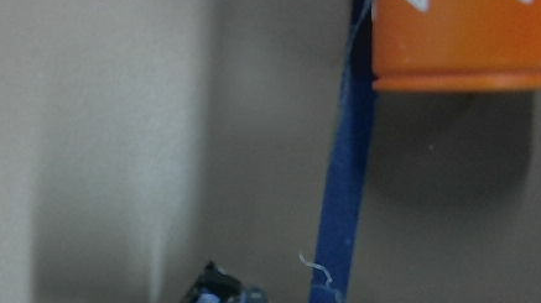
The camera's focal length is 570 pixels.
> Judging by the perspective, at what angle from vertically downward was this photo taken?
6 degrees
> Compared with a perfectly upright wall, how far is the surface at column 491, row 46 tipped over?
73 degrees
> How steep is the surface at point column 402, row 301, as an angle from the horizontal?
0 degrees
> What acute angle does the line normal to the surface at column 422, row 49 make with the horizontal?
43 degrees
